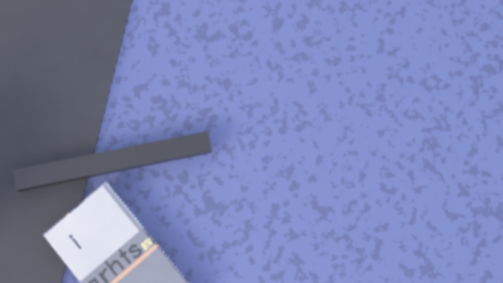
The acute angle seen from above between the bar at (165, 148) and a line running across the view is 12°.
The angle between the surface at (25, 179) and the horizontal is 0°.
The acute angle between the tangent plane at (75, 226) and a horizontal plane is 0°.
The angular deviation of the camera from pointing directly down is 9°.
